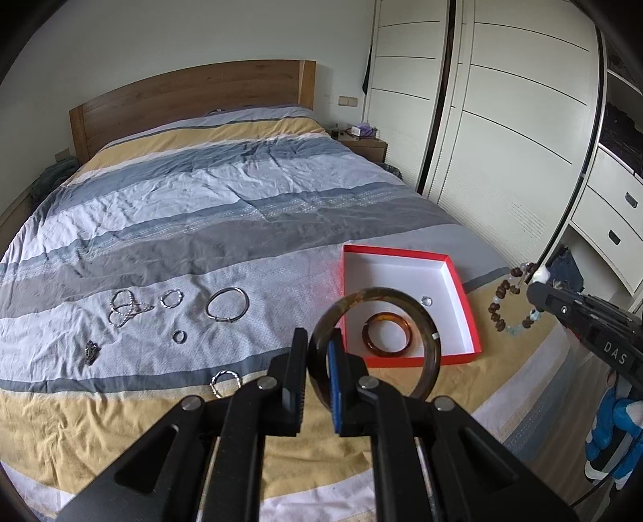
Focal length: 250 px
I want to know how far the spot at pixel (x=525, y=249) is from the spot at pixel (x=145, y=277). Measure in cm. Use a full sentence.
The vector from the spot at pixel (x=525, y=249) to the spot at pixel (x=145, y=277) has a length of 141.5 centimetres.
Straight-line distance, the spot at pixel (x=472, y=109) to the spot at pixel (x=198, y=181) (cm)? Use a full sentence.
From the spot at pixel (x=472, y=109) to the spot at pixel (x=198, y=181) it is 136.0 centimetres.
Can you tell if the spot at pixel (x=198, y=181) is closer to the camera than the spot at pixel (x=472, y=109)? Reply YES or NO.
YES
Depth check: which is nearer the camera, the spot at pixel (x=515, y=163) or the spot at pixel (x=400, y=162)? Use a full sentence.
Out of the spot at pixel (x=515, y=163) and the spot at pixel (x=400, y=162), closest to the camera is the spot at pixel (x=515, y=163).
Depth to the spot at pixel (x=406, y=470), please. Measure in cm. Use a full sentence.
The camera sees the spot at pixel (x=406, y=470) at a depth of 3.9 centimetres.
